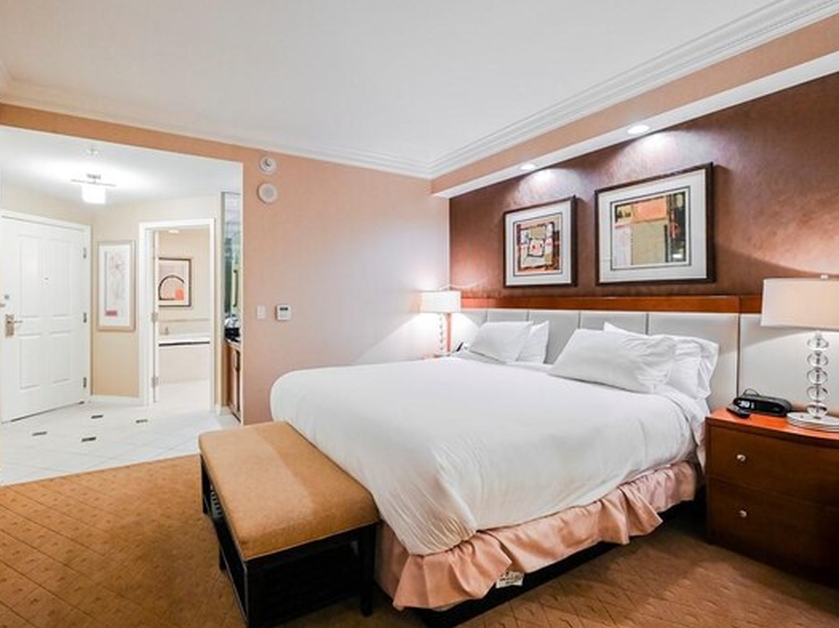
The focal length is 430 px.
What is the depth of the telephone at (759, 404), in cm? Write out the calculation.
Opposite edges: (735, 397), (791, 411)
Real size parallel to the image plane ~ 29.4 cm
Apparent size = sqrt((791 - 735)**2 + (411 - 397)**2) = 58 px
Depth = focal length * real size / apparent size = 430 * 29.4 / 58 = 218.0 cm
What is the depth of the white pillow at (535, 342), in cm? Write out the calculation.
Opposite edges: (536, 323), (530, 364)
Real size parallel to the image plane ~ 34.1 cm
Apparent size = sqrt((536 - 530)**2 + (364 - 323)**2) = 41 px
Depth = focal length * real size / apparent size = 430 * 34.1 / 41 = 357.6 cm
